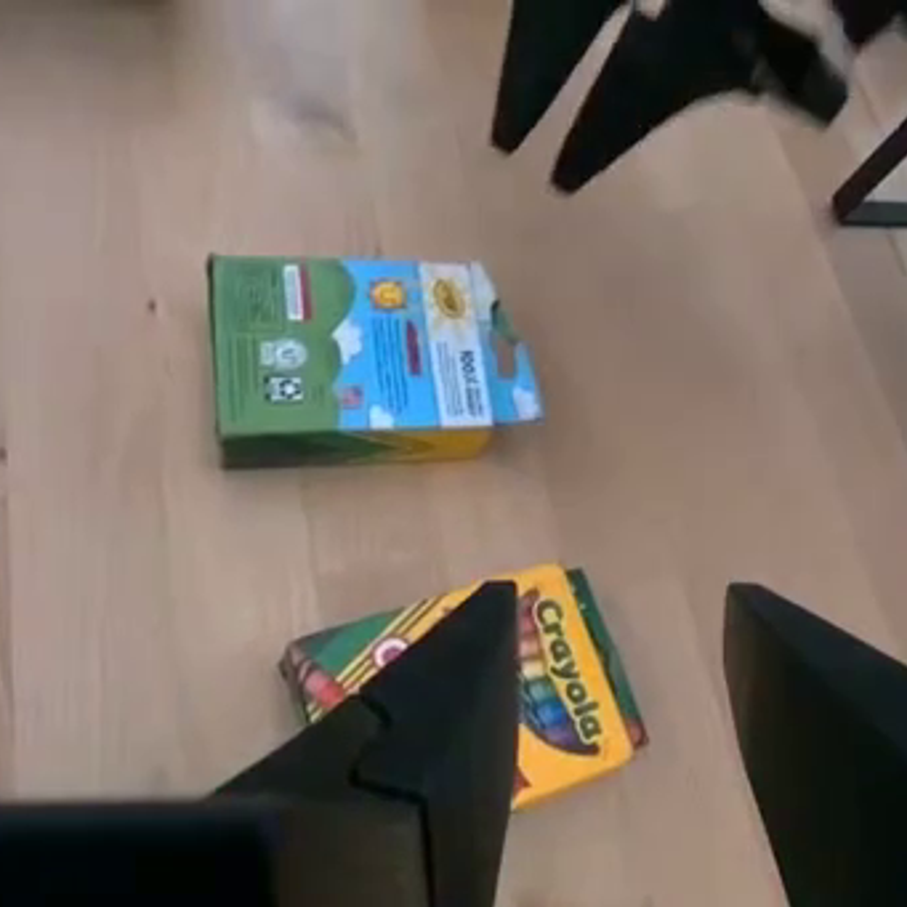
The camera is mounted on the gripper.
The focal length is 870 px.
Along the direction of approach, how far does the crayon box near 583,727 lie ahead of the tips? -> 0.146 meters
